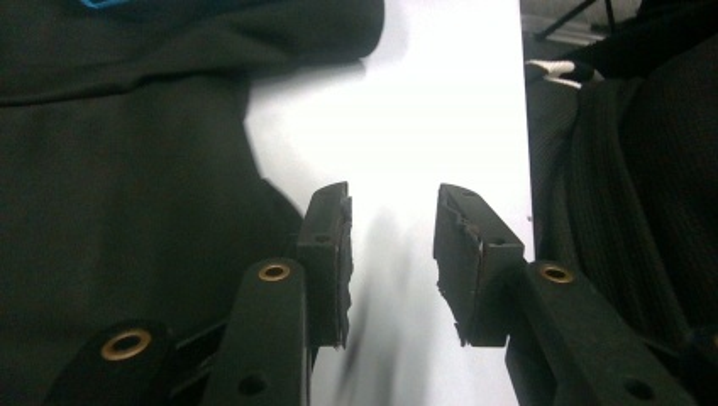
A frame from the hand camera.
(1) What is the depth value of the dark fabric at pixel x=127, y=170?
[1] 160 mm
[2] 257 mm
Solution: 1
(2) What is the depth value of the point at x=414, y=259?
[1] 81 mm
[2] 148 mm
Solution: 2
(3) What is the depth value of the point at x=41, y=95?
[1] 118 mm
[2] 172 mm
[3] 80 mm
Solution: 2
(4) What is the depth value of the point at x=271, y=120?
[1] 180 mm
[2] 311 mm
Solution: 1
